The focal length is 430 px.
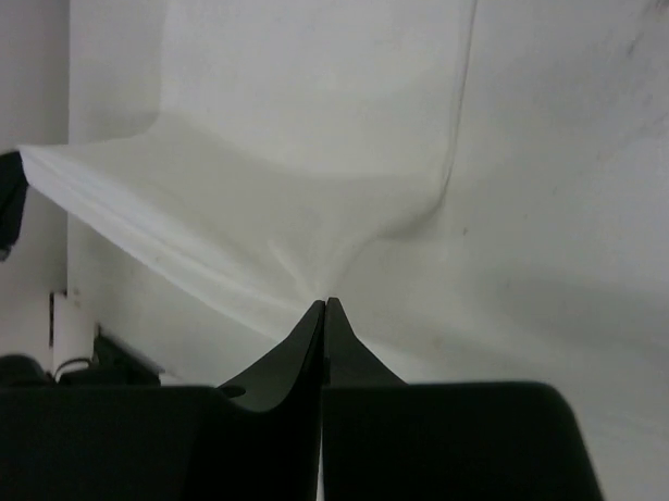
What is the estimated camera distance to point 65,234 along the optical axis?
0.721 m

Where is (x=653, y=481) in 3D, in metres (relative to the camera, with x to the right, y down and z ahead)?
(0.123, 0.089, 0.161)

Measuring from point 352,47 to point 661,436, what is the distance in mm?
245

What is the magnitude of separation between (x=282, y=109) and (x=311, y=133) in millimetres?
37

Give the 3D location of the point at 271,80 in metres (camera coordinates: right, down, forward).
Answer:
(-0.046, -0.123, 0.311)

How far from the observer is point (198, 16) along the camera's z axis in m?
0.379

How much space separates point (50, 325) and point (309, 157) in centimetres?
66.2

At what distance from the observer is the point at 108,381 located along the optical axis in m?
0.467

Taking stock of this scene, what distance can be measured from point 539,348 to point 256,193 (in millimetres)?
201

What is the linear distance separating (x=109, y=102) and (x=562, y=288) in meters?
0.549

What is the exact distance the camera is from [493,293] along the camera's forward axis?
202 millimetres

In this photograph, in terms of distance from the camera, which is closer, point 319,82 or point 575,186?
point 575,186

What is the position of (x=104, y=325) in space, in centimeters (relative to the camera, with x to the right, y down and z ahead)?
(-30.3, 9.9, 56.5)

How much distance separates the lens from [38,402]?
0.111ft

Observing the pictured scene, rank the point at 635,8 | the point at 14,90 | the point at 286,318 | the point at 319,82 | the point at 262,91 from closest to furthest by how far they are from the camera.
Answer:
1. the point at 635,8
2. the point at 286,318
3. the point at 319,82
4. the point at 262,91
5. the point at 14,90

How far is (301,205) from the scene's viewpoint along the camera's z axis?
0.279 metres

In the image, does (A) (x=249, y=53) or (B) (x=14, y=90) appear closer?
(A) (x=249, y=53)

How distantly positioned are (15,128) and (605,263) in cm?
79.7

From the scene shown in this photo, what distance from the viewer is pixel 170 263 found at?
0.892 ft

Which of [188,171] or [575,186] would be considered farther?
[188,171]

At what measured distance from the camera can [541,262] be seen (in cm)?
18.7

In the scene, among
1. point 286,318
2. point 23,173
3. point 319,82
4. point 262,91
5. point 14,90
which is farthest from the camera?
point 14,90

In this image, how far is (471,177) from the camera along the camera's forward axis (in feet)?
0.682
